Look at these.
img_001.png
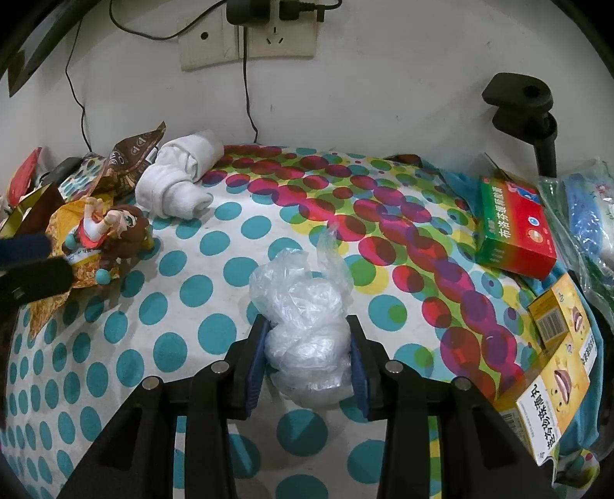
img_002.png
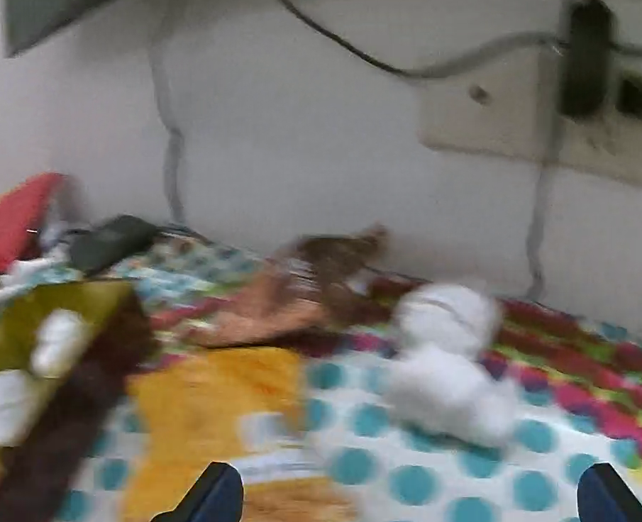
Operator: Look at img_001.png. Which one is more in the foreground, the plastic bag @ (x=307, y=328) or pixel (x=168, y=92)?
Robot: The plastic bag @ (x=307, y=328), by the look of it.
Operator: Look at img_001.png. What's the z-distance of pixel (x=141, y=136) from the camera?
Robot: Maybe 0.217 metres.
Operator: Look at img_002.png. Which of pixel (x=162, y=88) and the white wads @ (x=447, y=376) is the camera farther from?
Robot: My answer is pixel (x=162, y=88).
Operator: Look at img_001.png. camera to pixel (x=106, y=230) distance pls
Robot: 0.109 metres.
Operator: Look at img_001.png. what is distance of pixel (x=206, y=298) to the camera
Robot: Depth: 0.138 metres.
